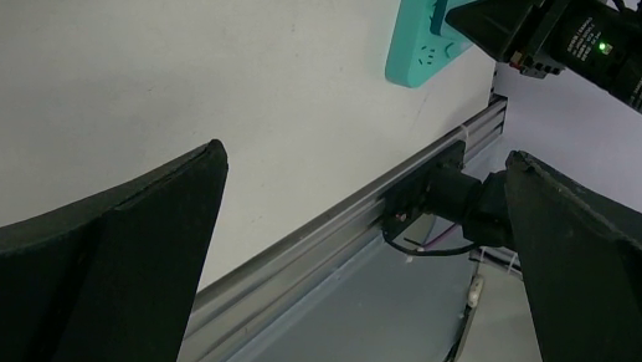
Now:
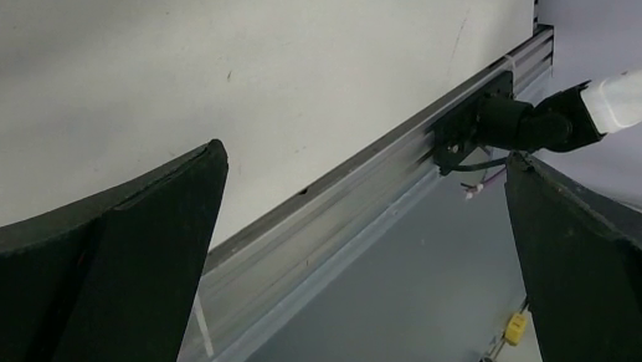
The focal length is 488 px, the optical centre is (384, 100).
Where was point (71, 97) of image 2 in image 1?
[38, 173]
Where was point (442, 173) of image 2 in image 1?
[387, 239]
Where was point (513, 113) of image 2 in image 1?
[461, 187]
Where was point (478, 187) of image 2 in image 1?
[419, 250]
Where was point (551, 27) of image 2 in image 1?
[505, 99]
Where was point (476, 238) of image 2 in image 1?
[409, 299]
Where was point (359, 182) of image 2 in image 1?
[308, 249]
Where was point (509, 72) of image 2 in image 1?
[462, 142]
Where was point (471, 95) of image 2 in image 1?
[424, 164]
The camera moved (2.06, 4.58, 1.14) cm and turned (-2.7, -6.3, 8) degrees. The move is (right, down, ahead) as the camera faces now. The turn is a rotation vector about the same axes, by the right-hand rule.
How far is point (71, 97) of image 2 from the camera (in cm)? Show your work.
In image 1: (38, 173)
Lens distortion: small
Corrected for the turn = (38, 173) rotated by (2.7, 6.3, -8) degrees = (126, 186)
Disparity in y = 186 - 97 = 89 px
Pixels from centre = 186 - 100 = 86 px
Depth = (focal length * move down - pixels from centre * move ahead) / disparity = (488 * 4.58 - 86 * 1.14) / 89 = (2235.04 - 98.04) / 89 = 2137 / 89 = 24.0 cm
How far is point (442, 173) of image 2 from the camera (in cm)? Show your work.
In image 1: (387, 239)
Lens distortion: small
Corrected for the turn = (387, 239) rotated by (2.7, 6.3, -8) degrees = (458, 210)
Disparity in y = 210 - 173 = 37 px
Pixels from centre = 210 - 100 = 110 px
Depth = (focal length * move down - pixels from centre * move ahead) / disparity = (488 * 4.58 - 110 * 1.14) / 37 = (2235.04 - 125.4) / 37 = 2109.64 / 37 = 57.0 cm
